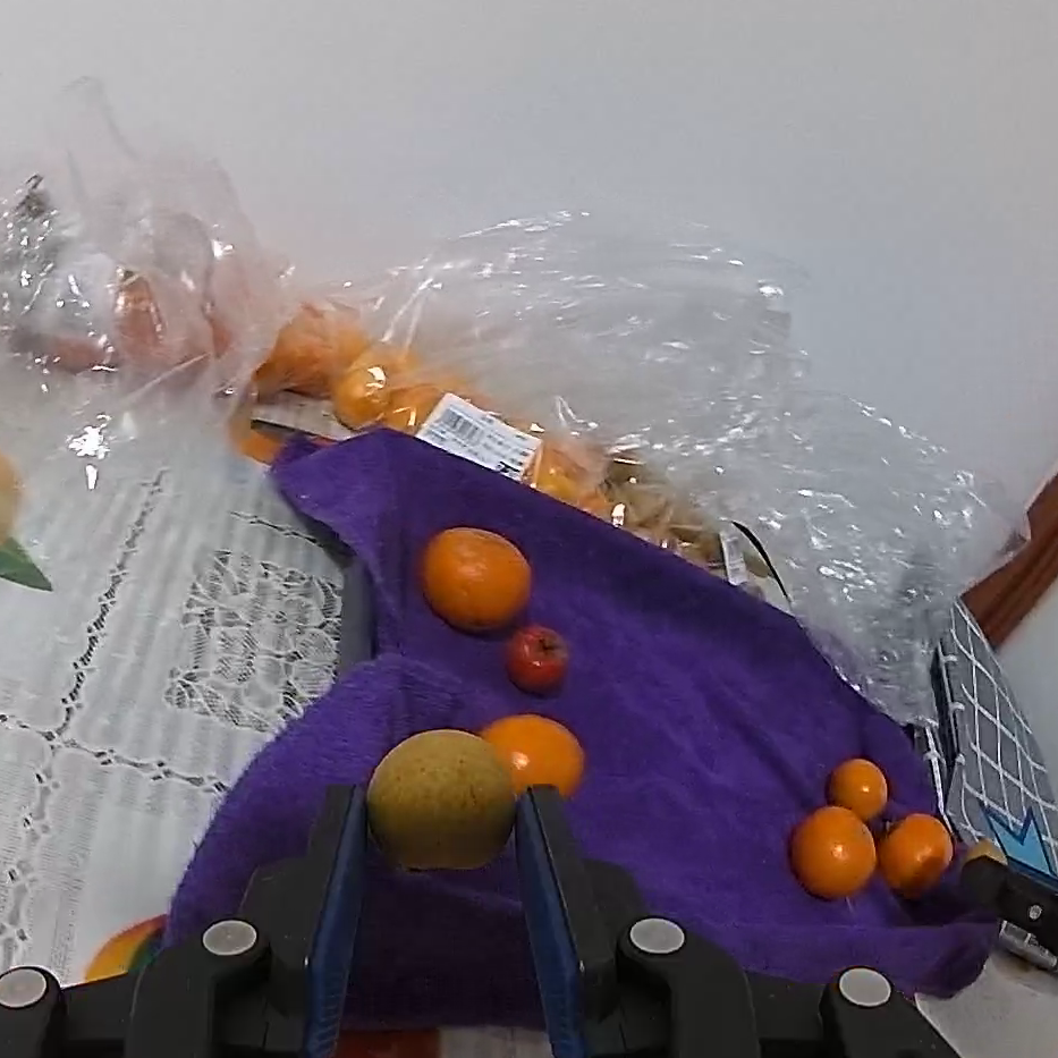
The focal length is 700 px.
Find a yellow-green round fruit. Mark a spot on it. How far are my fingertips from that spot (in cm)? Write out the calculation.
Where the fingertips would meet: at (438, 808), depth ≈ 13.1 cm
Yellow-green round fruit: at (442, 798), depth ≈ 11.5 cm
Ahead = object depth - fingertip depth = 11.5 - 13.1 = -1.6 cm
Right of the fingertips ≈ 0.1 cm
Down from the fingertips ≈ -0.6 cm
Total distance = √(ahead² + right² + down²) = √((-1.6)² + 0.1² + (-0.6)²) = 1.7 cm
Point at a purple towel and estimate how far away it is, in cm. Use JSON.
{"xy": [676, 702], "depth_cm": 30.3}
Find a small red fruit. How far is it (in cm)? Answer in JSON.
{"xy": [539, 658], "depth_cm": 24.4}
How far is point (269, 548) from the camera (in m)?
0.25
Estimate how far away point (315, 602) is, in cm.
24.2
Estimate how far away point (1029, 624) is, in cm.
58.0
